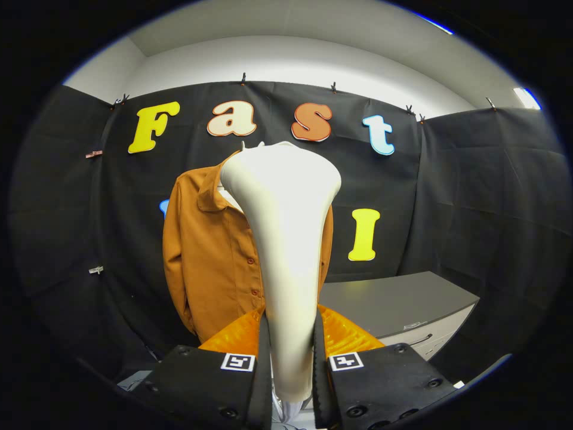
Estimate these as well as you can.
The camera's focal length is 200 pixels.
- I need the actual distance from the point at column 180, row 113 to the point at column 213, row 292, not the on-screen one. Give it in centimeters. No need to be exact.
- 97 centimeters
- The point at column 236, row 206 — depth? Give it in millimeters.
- 437 millimeters
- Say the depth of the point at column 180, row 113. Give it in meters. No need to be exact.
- 0.77 meters
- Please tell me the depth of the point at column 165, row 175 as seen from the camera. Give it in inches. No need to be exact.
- 31 inches
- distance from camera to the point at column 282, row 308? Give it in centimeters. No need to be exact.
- 10 centimeters
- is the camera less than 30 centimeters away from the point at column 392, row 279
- no
